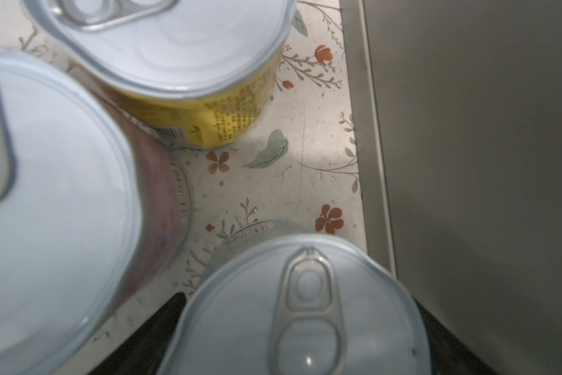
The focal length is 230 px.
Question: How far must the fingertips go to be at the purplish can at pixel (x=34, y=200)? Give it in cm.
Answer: about 8.5 centimeters

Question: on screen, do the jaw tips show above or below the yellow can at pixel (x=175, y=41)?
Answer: below

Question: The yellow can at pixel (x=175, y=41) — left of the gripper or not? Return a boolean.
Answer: true

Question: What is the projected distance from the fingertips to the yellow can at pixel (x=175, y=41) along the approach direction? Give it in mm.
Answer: about 12 millimeters

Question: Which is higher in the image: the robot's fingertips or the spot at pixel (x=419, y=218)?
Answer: the spot at pixel (x=419, y=218)

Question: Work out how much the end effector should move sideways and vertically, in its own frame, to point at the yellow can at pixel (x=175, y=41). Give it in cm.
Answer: left: 3.1 centimeters, up: 9.0 centimeters

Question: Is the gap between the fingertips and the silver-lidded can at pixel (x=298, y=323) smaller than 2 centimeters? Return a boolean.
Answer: false

